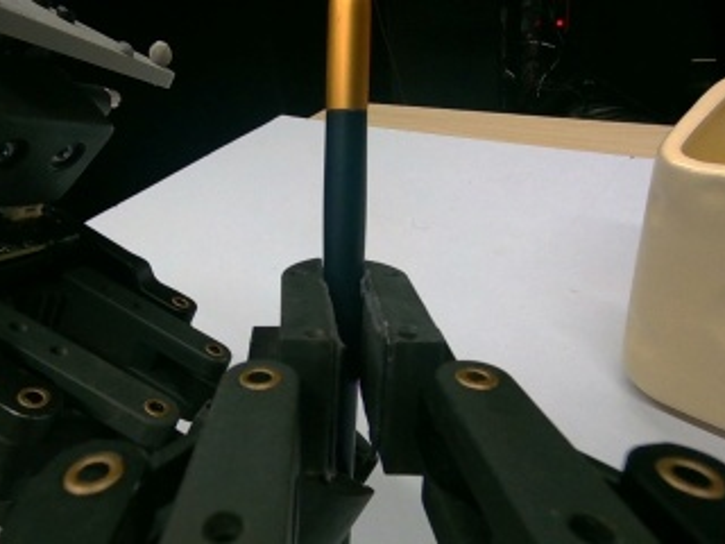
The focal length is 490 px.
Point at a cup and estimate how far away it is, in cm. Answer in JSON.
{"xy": [714, 227], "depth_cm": 14.4}
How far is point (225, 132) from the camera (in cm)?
142.3
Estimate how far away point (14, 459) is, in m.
0.085
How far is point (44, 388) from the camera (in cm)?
9.3
